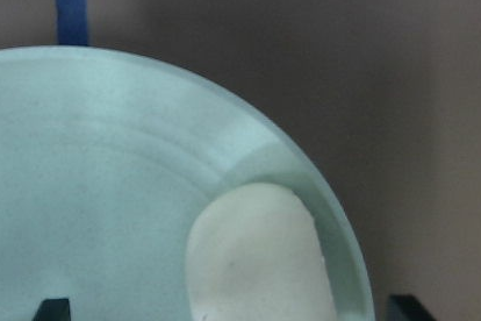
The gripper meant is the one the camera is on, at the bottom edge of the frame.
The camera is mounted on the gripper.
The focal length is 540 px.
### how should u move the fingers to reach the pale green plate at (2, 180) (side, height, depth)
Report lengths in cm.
left by 6.9 cm, then up by 3.7 cm, then forward by 1.3 cm

